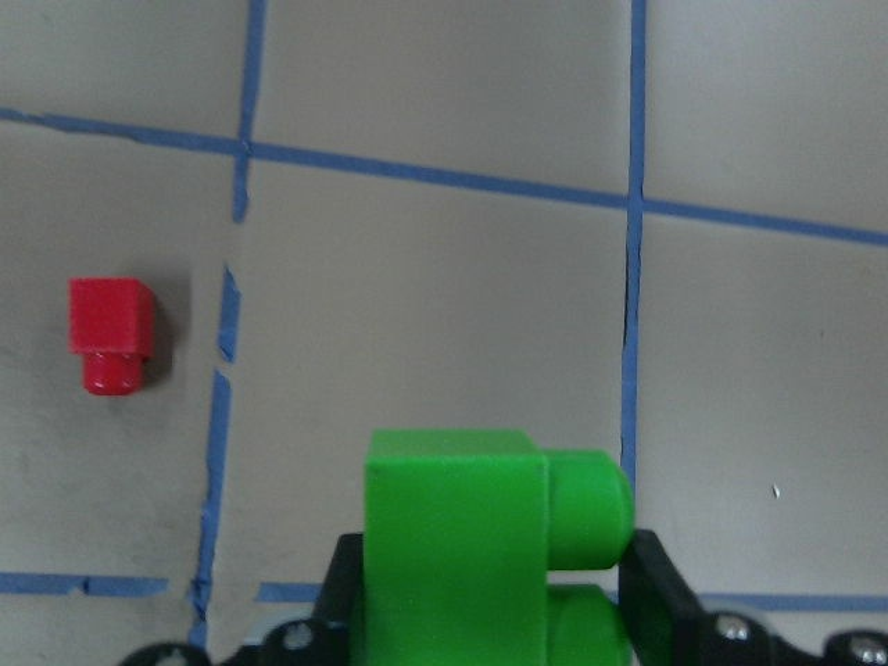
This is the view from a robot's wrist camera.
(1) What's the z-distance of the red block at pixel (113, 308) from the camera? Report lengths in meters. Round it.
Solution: about 0.32 m
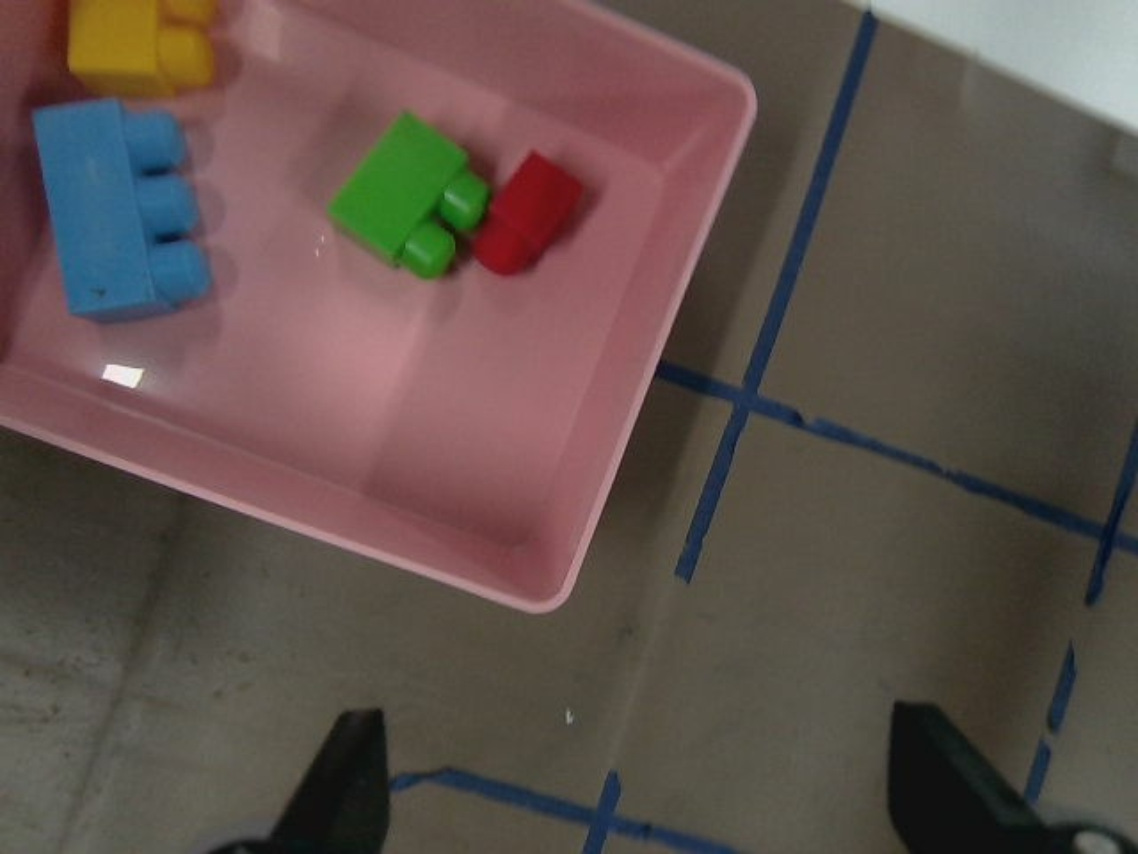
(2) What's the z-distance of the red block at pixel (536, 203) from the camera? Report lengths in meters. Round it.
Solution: about 0.40 m
